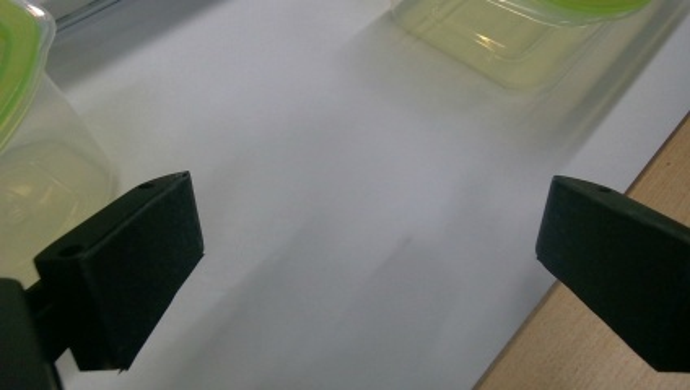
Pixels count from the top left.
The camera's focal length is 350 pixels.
Checking the point at (267, 57) against the point at (371, 155), the one with less depth is the point at (371, 155).
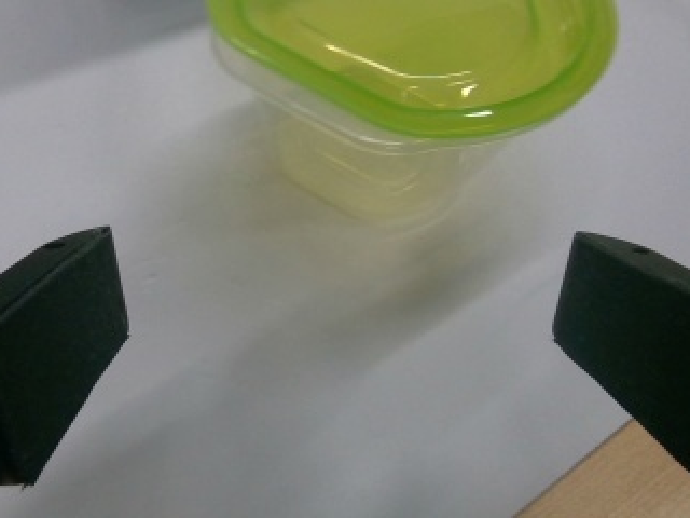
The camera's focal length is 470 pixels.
Checking the point at (57, 195) against the point at (123, 441), the one with less depth is the point at (123, 441).
